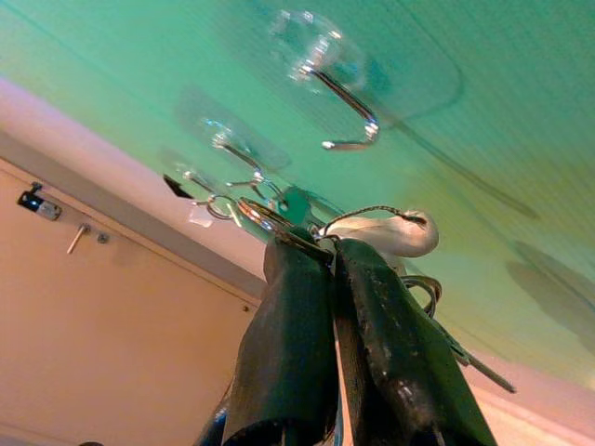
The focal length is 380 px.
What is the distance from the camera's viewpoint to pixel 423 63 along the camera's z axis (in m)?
0.087

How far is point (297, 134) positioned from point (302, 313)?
3.81 inches

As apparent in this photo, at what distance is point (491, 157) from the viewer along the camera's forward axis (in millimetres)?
104

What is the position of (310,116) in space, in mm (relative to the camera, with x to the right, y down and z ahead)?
(6, -35, 130)

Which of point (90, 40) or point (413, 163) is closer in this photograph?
point (413, 163)

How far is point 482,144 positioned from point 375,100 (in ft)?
0.103

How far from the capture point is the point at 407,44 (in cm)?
8.4

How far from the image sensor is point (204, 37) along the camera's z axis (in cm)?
12.1

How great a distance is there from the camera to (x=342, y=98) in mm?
112

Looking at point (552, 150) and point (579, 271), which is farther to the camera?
point (579, 271)

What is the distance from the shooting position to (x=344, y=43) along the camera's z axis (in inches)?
3.66

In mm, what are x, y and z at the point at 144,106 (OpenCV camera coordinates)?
(-85, -63, 212)

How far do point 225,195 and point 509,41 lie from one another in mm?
254

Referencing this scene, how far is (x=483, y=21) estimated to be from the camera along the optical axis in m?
0.071

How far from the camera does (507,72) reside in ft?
0.255

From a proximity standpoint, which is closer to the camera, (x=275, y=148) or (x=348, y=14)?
(x=348, y=14)

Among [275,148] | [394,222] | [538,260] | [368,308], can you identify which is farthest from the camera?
[275,148]

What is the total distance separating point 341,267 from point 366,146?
60mm

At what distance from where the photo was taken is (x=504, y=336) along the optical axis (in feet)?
0.893

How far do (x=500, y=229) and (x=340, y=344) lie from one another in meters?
0.094

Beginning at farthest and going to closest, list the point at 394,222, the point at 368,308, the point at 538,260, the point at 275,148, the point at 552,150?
the point at 275,148 → the point at 538,260 → the point at 394,222 → the point at 552,150 → the point at 368,308

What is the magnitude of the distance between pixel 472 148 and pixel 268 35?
65mm

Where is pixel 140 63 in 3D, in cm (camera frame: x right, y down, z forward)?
(-6.7, -6.7, 16.3)
